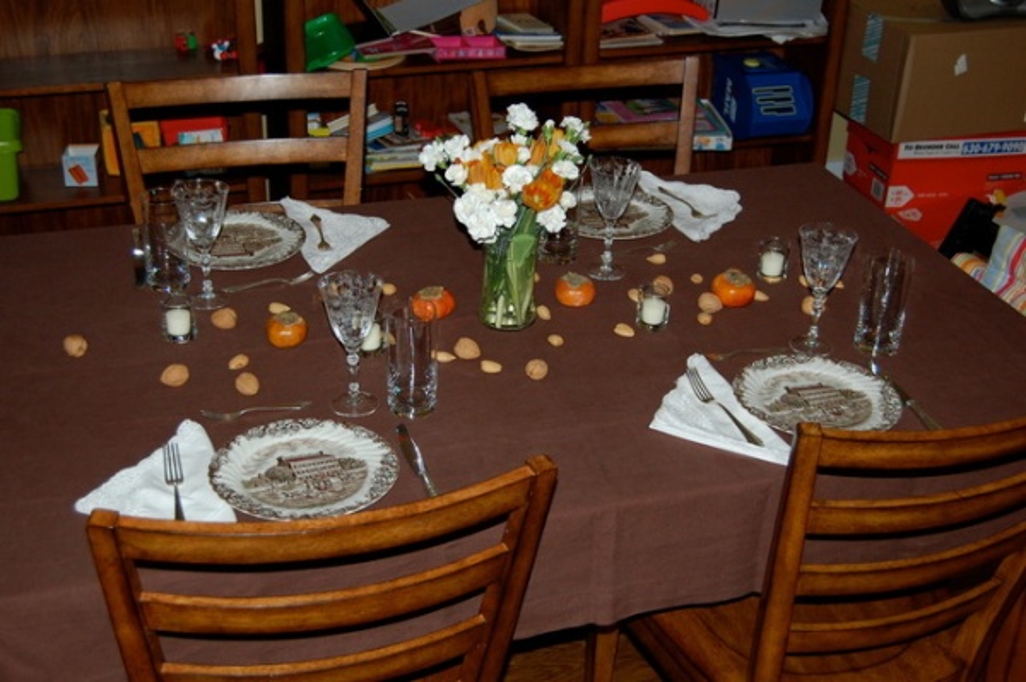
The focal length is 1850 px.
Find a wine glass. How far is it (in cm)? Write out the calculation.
Position in the image: (351, 330)
Opposite edges: (349, 270), (354, 416)
Size in the image = √((354 − 349)² + (416 − 270)²) = 146 px
True size ≈ 20.7 cm
Depth = focal length × true size ÷ size in the image = 1850 × 20.7 ÷ 146 = 262.3 cm
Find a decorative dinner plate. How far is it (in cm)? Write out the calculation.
Position in the image: (303, 469)
Opposite edges: (211, 474), (397, 464)
Size in the image = √((397 − 211)² + (474 − 464)²) = 186 px
True size ≈ 25.1 cm
Depth = focal length × true size ÷ size in the image = 1850 × 25.1 ÷ 186 = 249.7 cm
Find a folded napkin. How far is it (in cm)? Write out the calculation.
Position in the image: (159, 494)
Opposite edges: (76, 506), (206, 474)
Size in the image = √((206 − 76)² + (506 − 474)²) = 134 px
True size ≈ 17.6 cm
Depth = focal length × true size ÷ size in the image = 1850 × 17.6 ÷ 134 = 243.0 cm
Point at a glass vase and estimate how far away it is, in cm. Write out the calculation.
Position in the image: (510, 276)
Opposite edges: (501, 329), (524, 209)
Size in the image = √((524 − 501)² + (329 − 209)²) = 122 px
True size ≈ 18.3 cm
Depth = focal length × true size ÷ size in the image = 1850 × 18.3 ÷ 122 = 277.5 cm
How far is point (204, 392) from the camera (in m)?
2.64
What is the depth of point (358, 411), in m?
2.61
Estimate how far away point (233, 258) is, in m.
3.00
